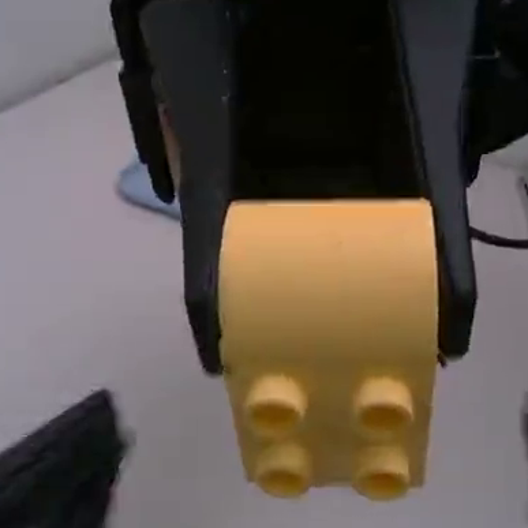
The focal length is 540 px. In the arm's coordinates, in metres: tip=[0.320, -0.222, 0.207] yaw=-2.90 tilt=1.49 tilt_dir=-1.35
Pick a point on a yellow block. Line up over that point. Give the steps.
Yellow block: pixel (329, 285)
Spot straight below the gripper: (325, 415)
Error right in the image ≈ -0.008 m
Error up in the image ≈ -0.006 m, ignoring height (the point only appears above the landing spot because of the viewpoint)
Image right, in the arm's axes = (cos(yaw), sin(yaw)) = (cos(-2.90), sin(-2.90)) = (-0.971, -0.239)
Image up, in the arm's axes = (-sin(yaw), cos(yaw)) = (0.239, -0.971)
Move = error right · image right + error up · image up = -0.008 · (-0.971, -0.239) + (-0.006) · (0.239, -0.971) = (0.006, 0.008) m
New position = tip + move = (0.320, -0.222) + (0.006, 0.008) = (0.326, -0.214) m
Length of the move = √(0.006² + 0.008²) = 0.010 m
Lined up to begin with (within 0.02 m)? 0.010 < 0.02, so yes
